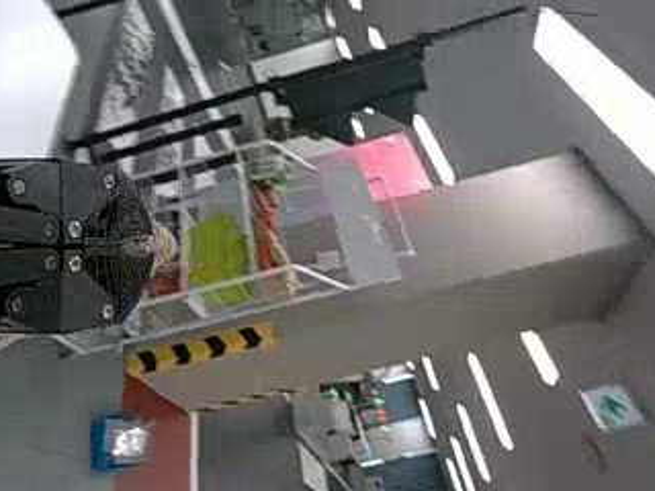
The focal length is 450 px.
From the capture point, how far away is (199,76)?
5.810 metres

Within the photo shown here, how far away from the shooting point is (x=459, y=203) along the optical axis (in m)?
2.546

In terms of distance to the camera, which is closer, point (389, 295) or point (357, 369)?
point (389, 295)

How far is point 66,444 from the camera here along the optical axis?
170.4cm

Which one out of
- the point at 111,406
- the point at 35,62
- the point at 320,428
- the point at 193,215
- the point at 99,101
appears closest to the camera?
the point at 35,62

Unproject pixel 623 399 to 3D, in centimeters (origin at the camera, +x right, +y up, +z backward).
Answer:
(171.1, -89.9, -267.0)

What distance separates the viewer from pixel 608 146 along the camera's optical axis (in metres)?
2.395

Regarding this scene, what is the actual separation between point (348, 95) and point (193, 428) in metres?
2.353

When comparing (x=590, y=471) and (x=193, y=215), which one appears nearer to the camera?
(x=193, y=215)

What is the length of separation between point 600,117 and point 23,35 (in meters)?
2.584

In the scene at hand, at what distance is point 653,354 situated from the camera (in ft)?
8.096

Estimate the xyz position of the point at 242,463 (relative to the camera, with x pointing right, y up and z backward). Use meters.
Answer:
(-0.729, -1.855, -3.731)

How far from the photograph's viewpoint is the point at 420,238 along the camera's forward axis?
2448 millimetres

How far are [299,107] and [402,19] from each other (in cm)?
411.2

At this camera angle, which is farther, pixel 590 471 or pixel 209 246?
pixel 590 471

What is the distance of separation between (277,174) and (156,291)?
0.738m

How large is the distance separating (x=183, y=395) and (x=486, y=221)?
2041 millimetres

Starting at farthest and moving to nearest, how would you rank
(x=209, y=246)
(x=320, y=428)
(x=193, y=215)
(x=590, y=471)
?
(x=320, y=428) > (x=590, y=471) > (x=193, y=215) > (x=209, y=246)

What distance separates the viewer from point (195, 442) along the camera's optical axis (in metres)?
2.928

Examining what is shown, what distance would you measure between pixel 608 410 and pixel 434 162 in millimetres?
3780

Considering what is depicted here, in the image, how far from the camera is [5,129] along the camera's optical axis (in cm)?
63.5

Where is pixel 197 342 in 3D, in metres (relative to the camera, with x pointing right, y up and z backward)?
(-0.687, -0.511, -2.296)

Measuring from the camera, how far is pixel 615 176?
2.407 meters
